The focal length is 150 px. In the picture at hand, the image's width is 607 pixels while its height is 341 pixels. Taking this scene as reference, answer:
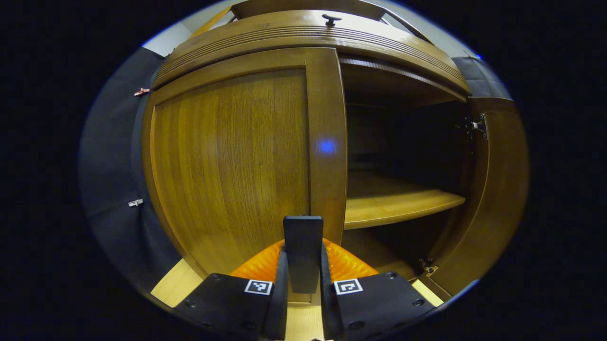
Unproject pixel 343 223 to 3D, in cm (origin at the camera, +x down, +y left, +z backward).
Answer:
(6.5, -4.6, -16.0)

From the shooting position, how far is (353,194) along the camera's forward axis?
279 millimetres

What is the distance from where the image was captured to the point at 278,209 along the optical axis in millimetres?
158

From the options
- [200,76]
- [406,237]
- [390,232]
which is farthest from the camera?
[390,232]

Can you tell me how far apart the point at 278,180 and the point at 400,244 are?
51.3 centimetres

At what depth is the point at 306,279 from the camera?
11.9 cm

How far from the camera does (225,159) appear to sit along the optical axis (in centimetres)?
14.4

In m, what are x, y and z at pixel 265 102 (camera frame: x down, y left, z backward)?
(-0.079, 0.037, -0.132)

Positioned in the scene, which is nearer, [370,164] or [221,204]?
[221,204]

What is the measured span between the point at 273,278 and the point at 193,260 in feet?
0.821

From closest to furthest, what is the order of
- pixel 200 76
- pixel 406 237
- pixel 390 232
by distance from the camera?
pixel 200 76
pixel 406 237
pixel 390 232

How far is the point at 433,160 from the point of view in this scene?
27.5 centimetres

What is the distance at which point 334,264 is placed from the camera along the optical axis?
0.286ft

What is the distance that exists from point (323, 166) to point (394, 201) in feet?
0.556

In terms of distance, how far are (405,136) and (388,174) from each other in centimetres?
15.7

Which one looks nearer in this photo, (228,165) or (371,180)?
(228,165)

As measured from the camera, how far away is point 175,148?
137 millimetres

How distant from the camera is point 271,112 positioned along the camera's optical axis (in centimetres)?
13.5

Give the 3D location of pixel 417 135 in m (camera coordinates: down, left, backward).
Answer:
(-0.123, -0.332, -0.337)

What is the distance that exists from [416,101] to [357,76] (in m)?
0.217

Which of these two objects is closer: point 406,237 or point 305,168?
point 305,168

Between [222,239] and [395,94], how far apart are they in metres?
0.454

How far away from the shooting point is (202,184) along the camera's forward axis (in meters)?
0.149
